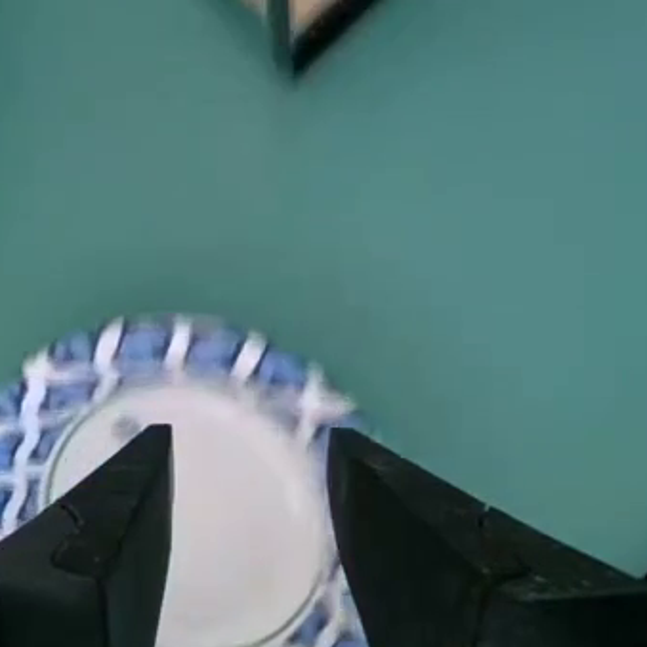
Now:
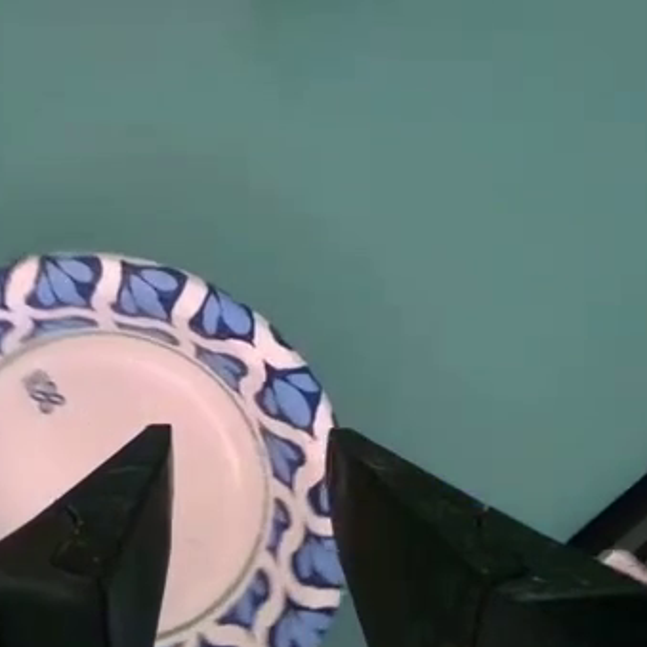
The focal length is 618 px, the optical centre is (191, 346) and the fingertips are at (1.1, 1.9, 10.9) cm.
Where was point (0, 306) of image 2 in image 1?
[90, 364]
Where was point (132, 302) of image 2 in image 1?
[199, 359]
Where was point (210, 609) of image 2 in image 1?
[278, 632]
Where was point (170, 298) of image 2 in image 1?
[232, 355]
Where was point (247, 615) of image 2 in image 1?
[309, 638]
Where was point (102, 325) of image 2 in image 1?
[174, 380]
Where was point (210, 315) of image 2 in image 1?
[267, 369]
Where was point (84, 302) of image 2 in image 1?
[159, 360]
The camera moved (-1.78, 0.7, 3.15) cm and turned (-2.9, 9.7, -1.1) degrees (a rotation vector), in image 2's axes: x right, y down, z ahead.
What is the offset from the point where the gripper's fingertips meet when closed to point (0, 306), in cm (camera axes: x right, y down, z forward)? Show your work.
Match in image 1: (90, 364)
Lens distortion: small
Without the rotation = (90, 364) rotated by (2.9, -9.7, 1.1) degrees = (-22, 330)
Disparity in y = 330 - 306 = 24 px
Pixels from centre = 330 - 346 = -16 px
Depth = (focal length * move down - pixels from centre * move ahead) / disparity = (618 * 0.7 - (-16) * 3.15) / 24 = (432.6 - (-50.4)) / 24 = 483 / 24 = 20.1 cm
Right of the camera = (x - centre x) * depth / focal length = (0 - 191) * 20.1 / 618 = -6.2 cm
Down from the camera = (y - centre y) * depth / focal length = (306 - 346) * 20.1 / 618 = -1.3 cm
Offset = (right, down, depth) - fingertips = (-6.2, -1.3, 20.1) - (1.1, 1.9, 10.9) = (-7.3, -3.2, 9.2) cm
Would the fingertips close on that exact spot? no
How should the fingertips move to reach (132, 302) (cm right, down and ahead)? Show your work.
Match in image 1: (199, 359)
Lens distortion: small
Without the rotation = (199, 359) rotated by (2.9, -9.7, 1.1) degrees = (94, 327)
Disparity in x = 94 - 132 = -38 px
Pixels from centre = 94 - 191 = -97 px
Depth = (focal length * move right - pixels from centre * move ahead) / disparity = (618 * (-1.78) - (-97) * 3.15) / (-38) = (-1100.04 - (-305.55)) / (-38) = -794.49 / (-38) = 20.9 cm
Right of the camera = (x - centre x) * depth / focal length = (132 - 191) * 20.9 / 618 = -2.0 cm
Down from the camera = (y - centre y) * depth / focal length = (302 - 346) * 20.9 / 618 = -1.5 cm
Offset = (right, down, depth) - fingertips = (-2.0, -1.5, 20.9) - (1.1, 1.9, 10.9) = (-3.1, -3.4, 10.0) cm
Would the fingertips close on that exact spot? no
